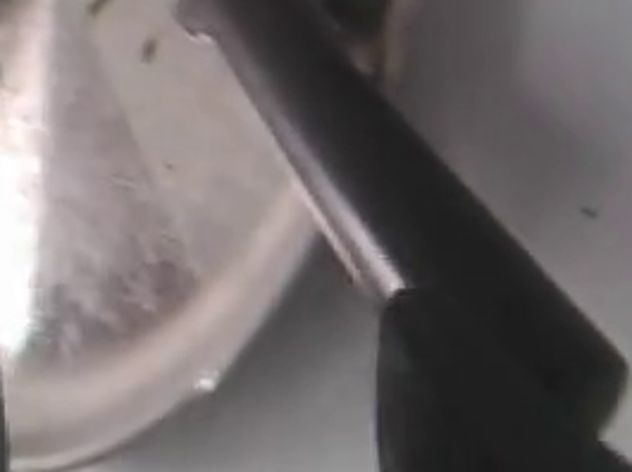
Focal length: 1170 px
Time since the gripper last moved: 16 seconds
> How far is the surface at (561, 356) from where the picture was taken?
~0.147 metres
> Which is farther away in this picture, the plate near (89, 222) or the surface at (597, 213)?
the plate near (89, 222)
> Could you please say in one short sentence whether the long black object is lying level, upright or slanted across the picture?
It is slanted diagonally across the picture.
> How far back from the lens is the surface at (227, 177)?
~0.250 metres
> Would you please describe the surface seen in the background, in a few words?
A plain, pale grey surface
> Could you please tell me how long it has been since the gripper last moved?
16 seconds
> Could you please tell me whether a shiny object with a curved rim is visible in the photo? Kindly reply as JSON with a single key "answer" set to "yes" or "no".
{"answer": "yes"}
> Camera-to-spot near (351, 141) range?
~0.170 metres
